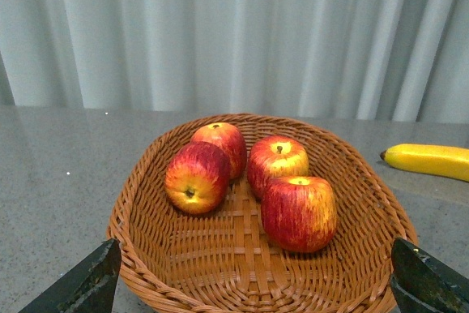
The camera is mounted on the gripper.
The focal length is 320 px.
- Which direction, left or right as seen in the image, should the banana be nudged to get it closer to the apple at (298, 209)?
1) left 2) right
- 1) left
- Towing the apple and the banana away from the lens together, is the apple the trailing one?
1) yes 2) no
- 1) yes
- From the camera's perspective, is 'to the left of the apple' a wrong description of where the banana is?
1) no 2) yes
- 2) yes
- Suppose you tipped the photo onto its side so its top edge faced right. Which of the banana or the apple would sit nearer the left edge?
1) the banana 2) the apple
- 2) the apple
